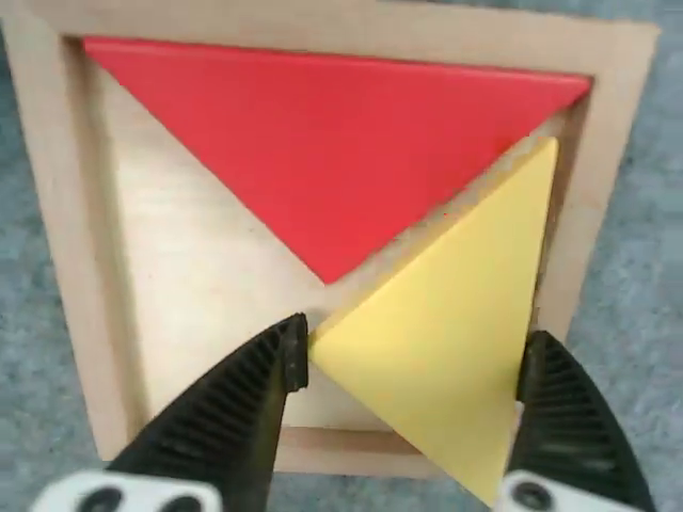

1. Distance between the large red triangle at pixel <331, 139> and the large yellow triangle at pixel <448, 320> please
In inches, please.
2.1 in.
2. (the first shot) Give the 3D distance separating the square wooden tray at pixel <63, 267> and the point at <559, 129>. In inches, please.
4.8 in.
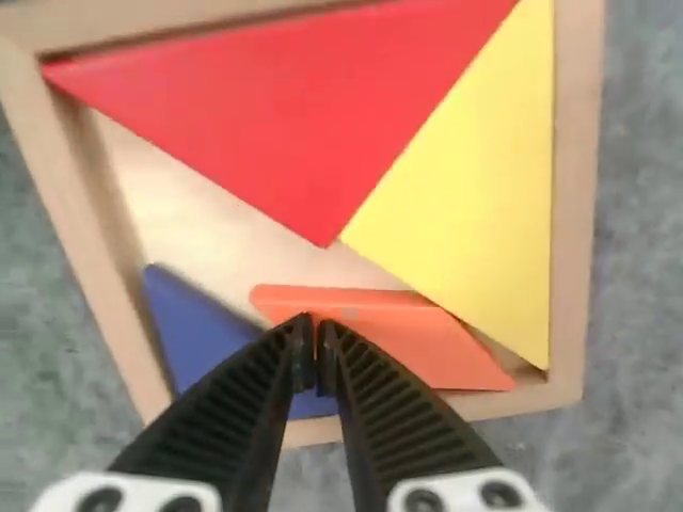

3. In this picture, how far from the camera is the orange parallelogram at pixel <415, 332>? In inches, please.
5.0 in.
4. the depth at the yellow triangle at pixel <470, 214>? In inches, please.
4.4 in.
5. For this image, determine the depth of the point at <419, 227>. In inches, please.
4.5 in.
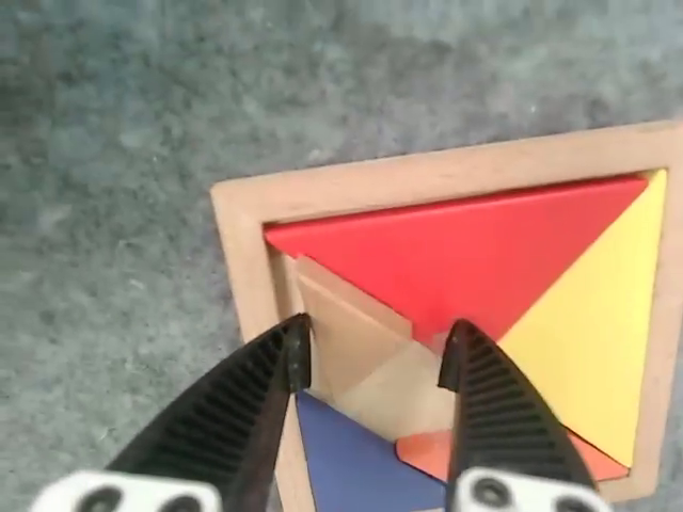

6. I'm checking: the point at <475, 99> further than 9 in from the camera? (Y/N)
N.
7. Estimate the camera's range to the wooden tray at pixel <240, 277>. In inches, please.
5.1 in.
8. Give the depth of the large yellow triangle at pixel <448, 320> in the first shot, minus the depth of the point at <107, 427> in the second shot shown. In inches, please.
-1.2 in.
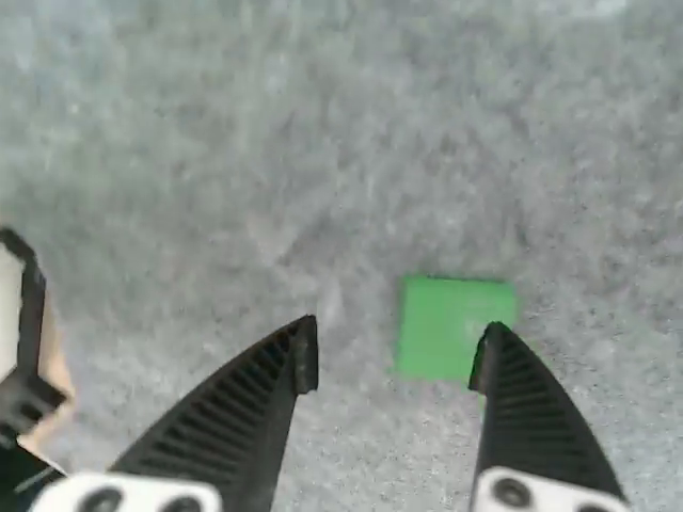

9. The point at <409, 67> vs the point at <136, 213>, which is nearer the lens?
The point at <409, 67>.
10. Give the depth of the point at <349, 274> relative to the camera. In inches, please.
6.5 in.
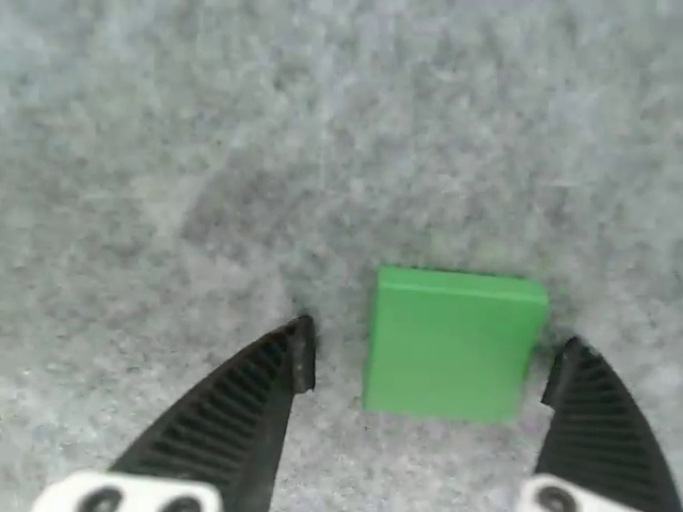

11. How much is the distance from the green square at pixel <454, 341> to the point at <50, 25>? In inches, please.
3.9 in.
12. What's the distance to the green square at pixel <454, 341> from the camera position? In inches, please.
4.2 in.
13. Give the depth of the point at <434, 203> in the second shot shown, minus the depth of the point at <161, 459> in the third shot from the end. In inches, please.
1.2 in.
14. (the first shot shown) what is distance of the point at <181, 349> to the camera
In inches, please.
5.4 in.
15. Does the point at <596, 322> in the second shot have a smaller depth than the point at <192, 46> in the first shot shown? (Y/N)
N.
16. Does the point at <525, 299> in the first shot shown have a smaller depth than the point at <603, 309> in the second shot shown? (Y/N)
Y.
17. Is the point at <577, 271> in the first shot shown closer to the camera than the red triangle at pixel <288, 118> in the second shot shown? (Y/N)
N.
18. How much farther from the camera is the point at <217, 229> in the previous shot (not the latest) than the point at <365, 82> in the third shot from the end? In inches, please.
1.6 in.
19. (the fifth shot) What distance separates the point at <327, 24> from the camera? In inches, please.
3.3 in.
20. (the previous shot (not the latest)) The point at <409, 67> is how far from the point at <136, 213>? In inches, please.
3.9 in.
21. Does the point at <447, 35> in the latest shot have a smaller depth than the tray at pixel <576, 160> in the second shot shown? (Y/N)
Y.
